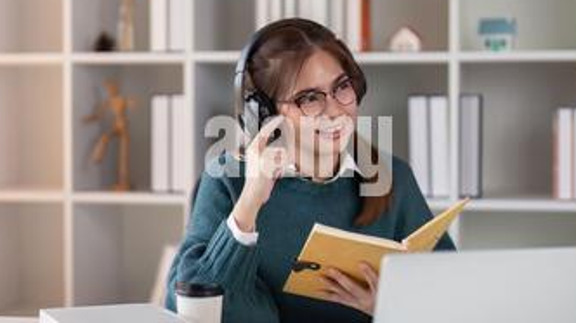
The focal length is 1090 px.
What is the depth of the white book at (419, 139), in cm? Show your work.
Edge pixels: (421, 95), (422, 194)
Actual size ≈ 27.2 cm
Size in the image = √((422 - 421)² + (194 - 95)²) = 99 px
Depth = focal length × actual size / size in the image = 1090 × 27.2 / 99 = 299.5 cm
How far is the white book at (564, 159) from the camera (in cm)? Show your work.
Edge pixels: (562, 108), (562, 200)
Actual size ≈ 24.9 cm
Size in the image = 200 - 108 = 92 px
Depth = focal length × actual size / size in the image = 1090 × 24.9 / 92 = 295.0 cm
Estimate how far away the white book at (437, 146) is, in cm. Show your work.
Edge pixels: (438, 96), (440, 197)
Actual size ≈ 27.9 cm
Size in the image = √((440 - 438)² + (197 - 96)²) = 101 px
Depth = focal length × actual size / size in the image = 1090 × 27.9 / 101 = 301.1 cm
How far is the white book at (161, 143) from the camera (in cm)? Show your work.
Edge pixels: (160, 95), (160, 192)
Actual size ≈ 27.8 cm
Size in the image = 192 - 95 = 97 px
Depth = focal length × actual size / size in the image = 1090 × 27.8 / 97 = 312.4 cm
